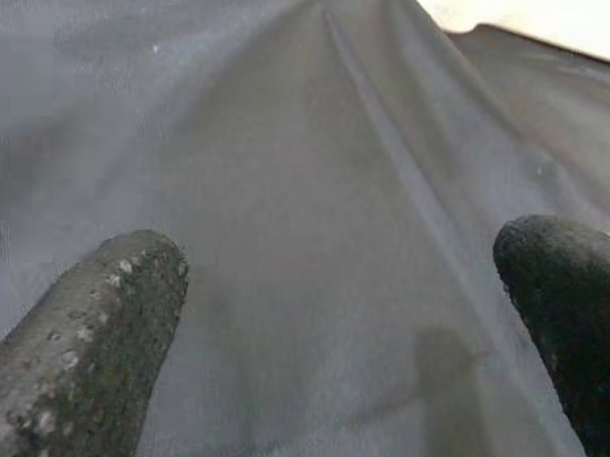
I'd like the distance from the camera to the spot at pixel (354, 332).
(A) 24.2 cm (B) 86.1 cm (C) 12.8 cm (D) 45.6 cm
(C)
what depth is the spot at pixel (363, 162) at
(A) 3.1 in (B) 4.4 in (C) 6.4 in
(C)
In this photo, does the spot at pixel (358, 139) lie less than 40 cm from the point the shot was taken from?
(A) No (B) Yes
(B)
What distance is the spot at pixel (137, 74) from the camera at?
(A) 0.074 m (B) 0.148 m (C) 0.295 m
(B)
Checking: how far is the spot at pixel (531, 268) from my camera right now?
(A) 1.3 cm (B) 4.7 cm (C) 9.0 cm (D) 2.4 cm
(C)
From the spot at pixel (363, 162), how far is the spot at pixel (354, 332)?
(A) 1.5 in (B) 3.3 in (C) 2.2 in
(C)
